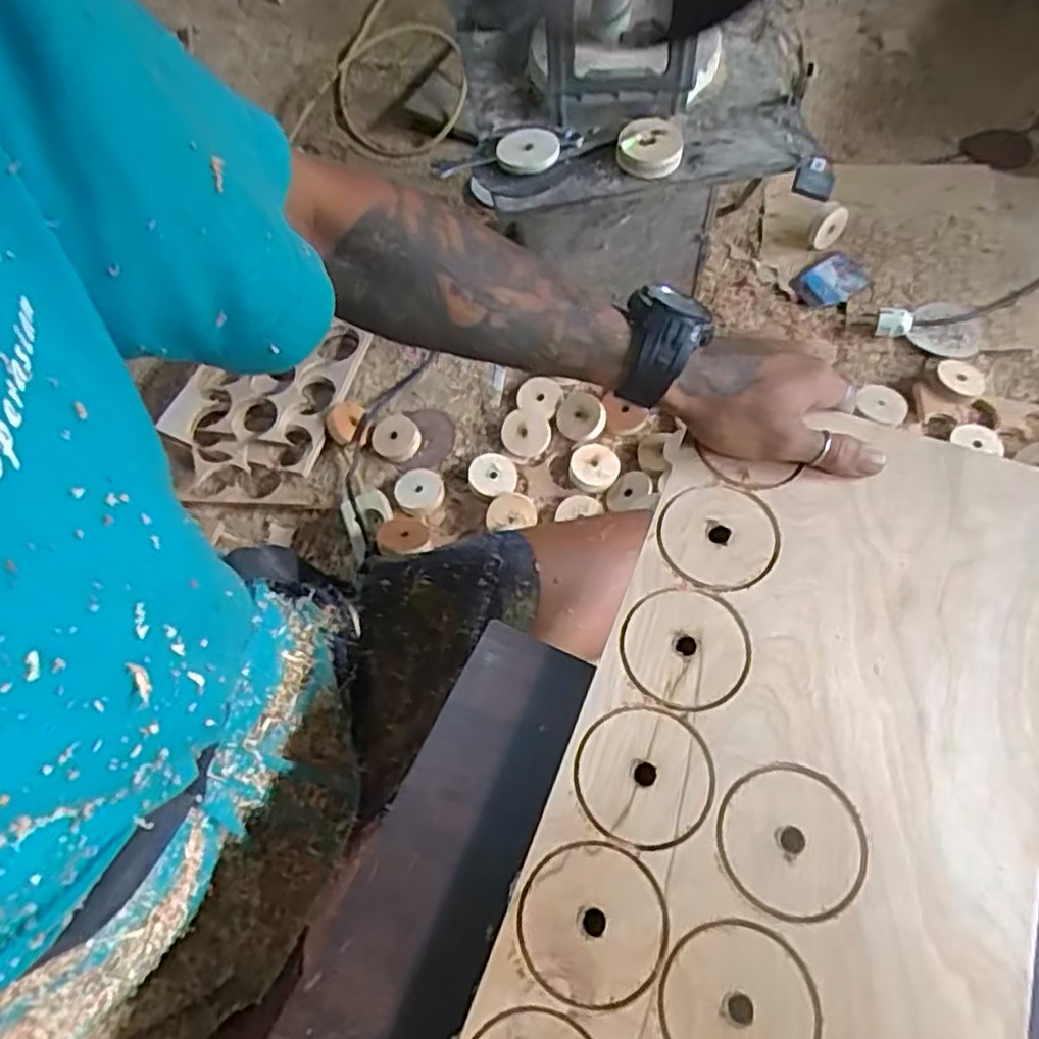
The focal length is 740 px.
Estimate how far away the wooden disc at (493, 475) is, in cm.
95.3
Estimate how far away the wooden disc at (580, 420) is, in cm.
96.8
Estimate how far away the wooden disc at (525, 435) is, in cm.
97.7
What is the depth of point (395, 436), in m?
0.996
